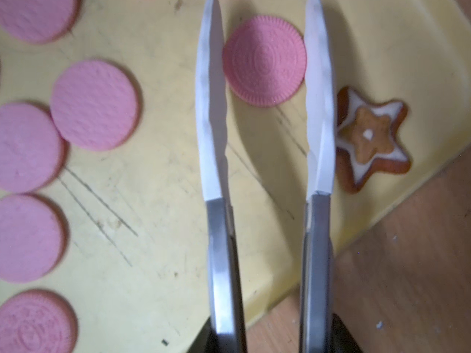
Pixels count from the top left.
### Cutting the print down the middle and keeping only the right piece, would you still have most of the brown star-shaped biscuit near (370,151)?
yes

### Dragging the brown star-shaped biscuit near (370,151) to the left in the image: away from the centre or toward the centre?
toward the centre

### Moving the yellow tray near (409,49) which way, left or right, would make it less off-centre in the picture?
left

